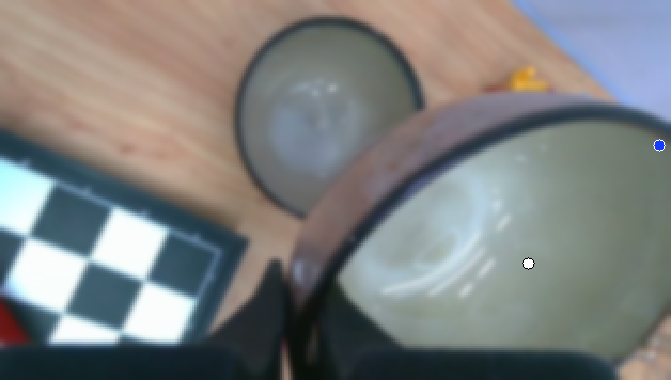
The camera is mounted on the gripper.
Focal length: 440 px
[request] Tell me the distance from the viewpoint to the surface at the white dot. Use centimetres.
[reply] 17.1cm
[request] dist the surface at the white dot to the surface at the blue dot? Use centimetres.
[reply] 6.4cm
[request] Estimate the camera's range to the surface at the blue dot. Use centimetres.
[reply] 12.3cm
